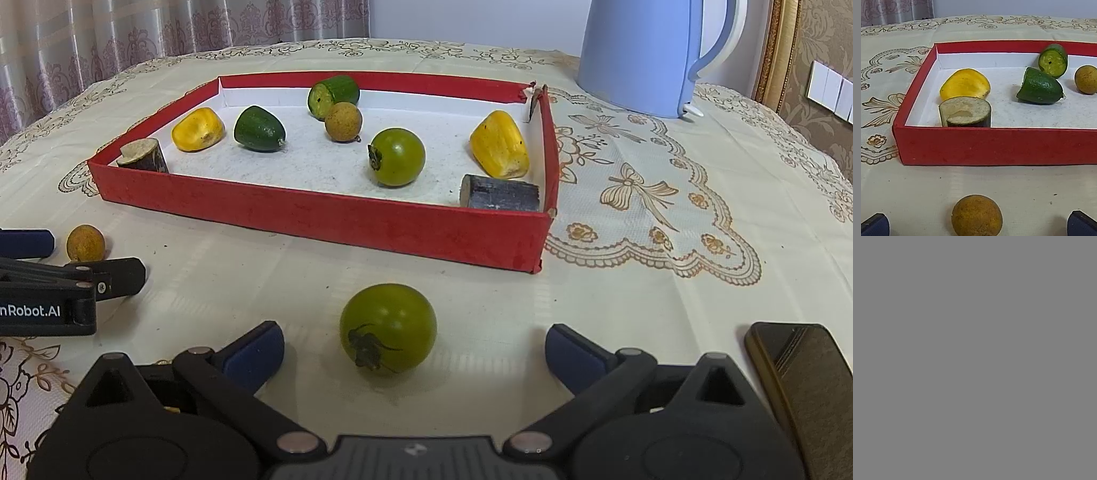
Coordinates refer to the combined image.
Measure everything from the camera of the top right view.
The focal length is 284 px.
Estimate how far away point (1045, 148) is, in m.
0.184
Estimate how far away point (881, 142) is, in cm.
22.5
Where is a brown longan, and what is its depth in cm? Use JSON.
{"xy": [977, 218], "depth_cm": 13.9}
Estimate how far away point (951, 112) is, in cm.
19.0
